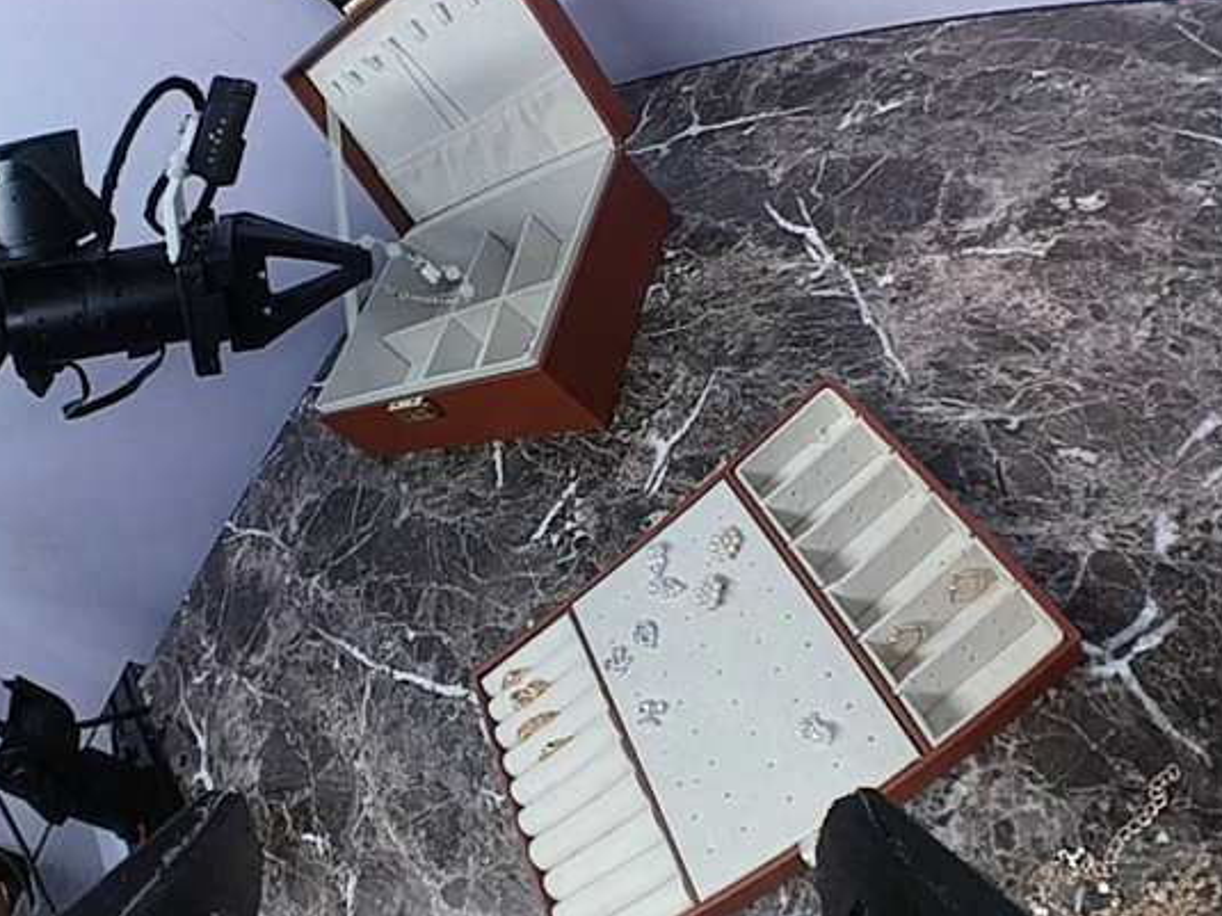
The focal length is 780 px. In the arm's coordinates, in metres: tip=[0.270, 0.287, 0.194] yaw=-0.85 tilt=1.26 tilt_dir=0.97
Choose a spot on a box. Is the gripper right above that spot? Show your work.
Box: at (818, 636)
Spot straight below the gripper: (900, 908)
Gap right in the picture ~ -0.005 m
Gap up in the picture ~ 0.097 m
Picture right, in the arm's axes = (cos(yaw), sin(yaw)) = (cos(-0.85), sin(-0.85)) = (0.660, -0.751)
Picture up, in the arm's axes = (-sin(yaw), cos(yaw)) = (0.751, 0.660)
Move = gap right * picture right + gap up * picture up = -0.005 * (0.660, -0.751) + 0.097 * (0.751, 0.660) = (0.070, 0.068) m
New position = tip + move = (0.270, 0.287) + (0.070, 0.068) = (0.340, 0.355) m
Distance to move = sqrt(0.070**2 + 0.068**2) = 0.098 m
Lined up (within 0.02 m)? 0.098 >= 0.02, so no
